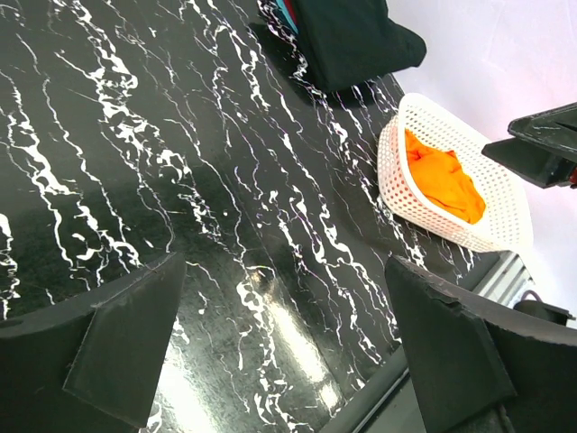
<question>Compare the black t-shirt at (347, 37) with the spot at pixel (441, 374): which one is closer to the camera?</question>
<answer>the spot at pixel (441, 374)</answer>
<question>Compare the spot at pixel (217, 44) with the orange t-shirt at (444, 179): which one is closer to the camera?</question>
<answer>the spot at pixel (217, 44)</answer>
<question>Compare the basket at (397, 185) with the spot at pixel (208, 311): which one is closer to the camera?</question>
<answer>the spot at pixel (208, 311)</answer>
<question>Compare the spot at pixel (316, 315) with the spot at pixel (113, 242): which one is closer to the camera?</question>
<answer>the spot at pixel (113, 242)</answer>
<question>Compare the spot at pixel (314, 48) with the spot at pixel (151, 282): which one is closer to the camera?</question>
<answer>the spot at pixel (151, 282)</answer>
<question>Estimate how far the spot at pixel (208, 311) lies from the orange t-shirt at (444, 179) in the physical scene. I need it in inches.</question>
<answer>18.9 inches</answer>
